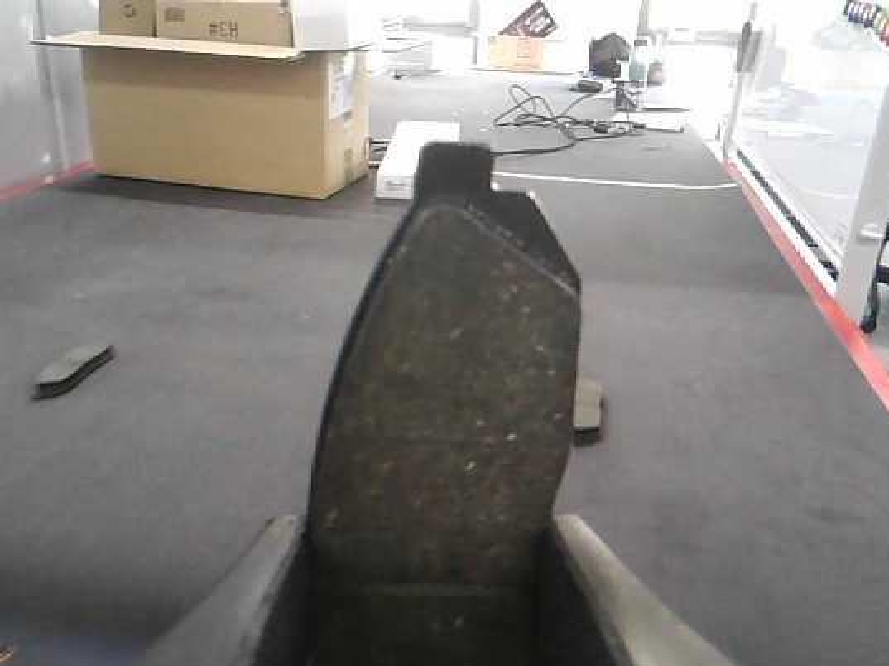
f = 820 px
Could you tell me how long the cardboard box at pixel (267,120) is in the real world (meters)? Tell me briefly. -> 0.50 m or so.
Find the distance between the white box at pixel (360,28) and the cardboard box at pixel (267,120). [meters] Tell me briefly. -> Somewhere around 0.22 m.
